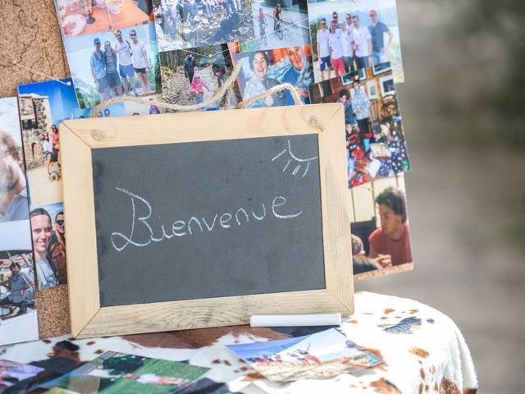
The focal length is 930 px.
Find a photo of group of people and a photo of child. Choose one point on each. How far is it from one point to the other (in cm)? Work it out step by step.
Photo of group of people: at (368, 122), depth ≈ 93.7 cm
Photo of child: at (196, 75), depth ≈ 88.9 cm
Offset in the image plane ≈ 17.6 cm
Depth offset = 93.7 − 88.9 = 4.8 cm
Straight-line distance = √(offset in the image plane² + depth offset²) = √(17.6² + 4.8²) = 18.2 cm
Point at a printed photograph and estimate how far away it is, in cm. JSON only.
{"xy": [305, 356], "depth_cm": 77.2}
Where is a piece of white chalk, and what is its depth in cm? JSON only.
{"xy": [295, 320], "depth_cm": 83.4}
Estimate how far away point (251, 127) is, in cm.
83.7
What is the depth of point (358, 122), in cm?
93.4
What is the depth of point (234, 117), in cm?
83.5
